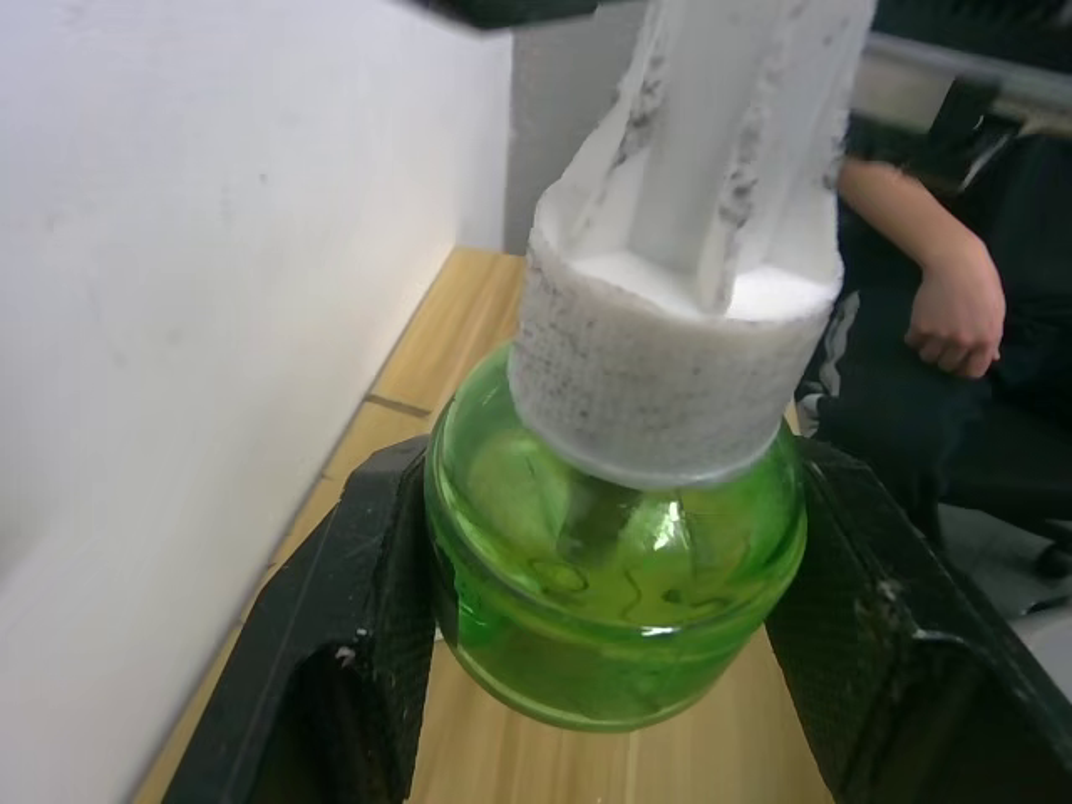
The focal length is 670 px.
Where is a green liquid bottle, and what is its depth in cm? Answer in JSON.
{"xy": [597, 602], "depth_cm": 6.2}
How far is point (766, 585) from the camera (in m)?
0.066
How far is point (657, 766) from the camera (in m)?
0.281
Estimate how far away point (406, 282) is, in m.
0.508
